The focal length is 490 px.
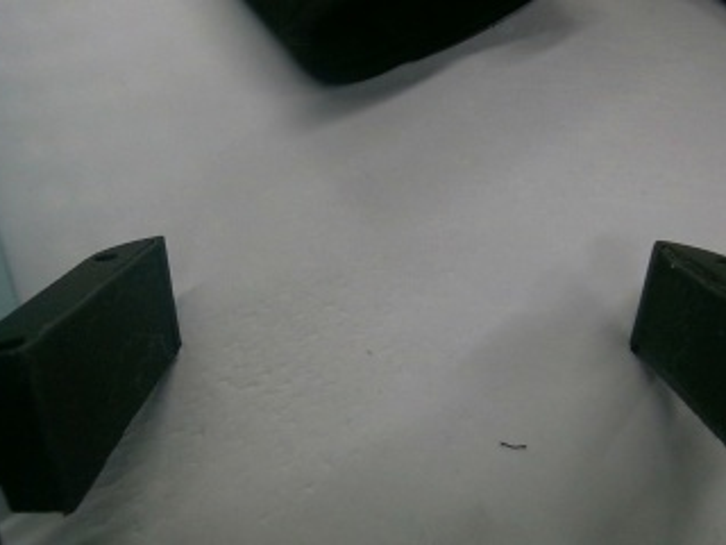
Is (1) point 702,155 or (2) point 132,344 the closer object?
(2) point 132,344

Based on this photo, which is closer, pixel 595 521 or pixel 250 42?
pixel 595 521

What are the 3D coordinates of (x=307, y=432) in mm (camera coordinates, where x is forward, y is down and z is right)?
(91, 29, -10)

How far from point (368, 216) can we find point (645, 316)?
58 millimetres

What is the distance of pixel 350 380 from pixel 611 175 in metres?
0.077

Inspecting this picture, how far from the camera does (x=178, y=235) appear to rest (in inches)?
4.24

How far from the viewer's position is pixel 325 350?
0.097m

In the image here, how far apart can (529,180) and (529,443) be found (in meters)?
0.059

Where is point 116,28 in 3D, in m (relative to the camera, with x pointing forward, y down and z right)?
(0.133, -0.066, -0.066)

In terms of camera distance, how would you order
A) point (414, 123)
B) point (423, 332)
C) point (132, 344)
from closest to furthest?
1. point (132, 344)
2. point (423, 332)
3. point (414, 123)

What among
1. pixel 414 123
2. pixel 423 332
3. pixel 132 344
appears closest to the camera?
pixel 132 344

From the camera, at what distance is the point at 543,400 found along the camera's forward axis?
0.303 feet

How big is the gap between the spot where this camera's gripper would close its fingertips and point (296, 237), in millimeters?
29

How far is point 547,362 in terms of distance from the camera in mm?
96

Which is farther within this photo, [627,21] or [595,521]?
[627,21]

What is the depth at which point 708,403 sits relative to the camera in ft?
0.233

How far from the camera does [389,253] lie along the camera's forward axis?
10.6 centimetres

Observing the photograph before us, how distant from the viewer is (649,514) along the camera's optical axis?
3.31 inches

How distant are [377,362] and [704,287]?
0.056 metres

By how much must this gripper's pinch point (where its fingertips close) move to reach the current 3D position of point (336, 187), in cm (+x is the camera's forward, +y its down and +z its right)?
(0.1, -2.1, -1.8)

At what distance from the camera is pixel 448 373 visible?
0.311 feet

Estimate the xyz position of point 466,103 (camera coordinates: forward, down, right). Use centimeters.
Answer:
(12.3, -4.2, 2.6)

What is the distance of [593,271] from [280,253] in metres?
0.067

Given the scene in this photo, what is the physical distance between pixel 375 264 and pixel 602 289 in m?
0.048

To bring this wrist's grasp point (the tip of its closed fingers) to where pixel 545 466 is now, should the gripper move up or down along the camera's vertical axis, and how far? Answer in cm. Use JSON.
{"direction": "down", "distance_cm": 3.3}

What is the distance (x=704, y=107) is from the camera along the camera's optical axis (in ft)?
0.404

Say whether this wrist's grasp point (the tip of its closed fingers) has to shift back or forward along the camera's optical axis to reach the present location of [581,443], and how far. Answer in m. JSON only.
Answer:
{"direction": "back", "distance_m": 0.022}
